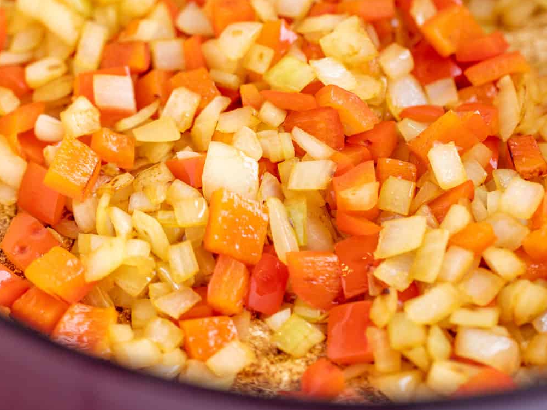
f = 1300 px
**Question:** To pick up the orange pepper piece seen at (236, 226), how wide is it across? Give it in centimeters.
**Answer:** 1.2 cm.

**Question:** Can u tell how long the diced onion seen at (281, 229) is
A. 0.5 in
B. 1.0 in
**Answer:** A.

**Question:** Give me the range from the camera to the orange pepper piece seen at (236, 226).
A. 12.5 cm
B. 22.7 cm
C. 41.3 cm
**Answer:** B.

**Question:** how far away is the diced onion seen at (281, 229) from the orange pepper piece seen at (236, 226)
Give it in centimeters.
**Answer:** 0.8 cm.

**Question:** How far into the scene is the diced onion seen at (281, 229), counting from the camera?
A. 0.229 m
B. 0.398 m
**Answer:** A.

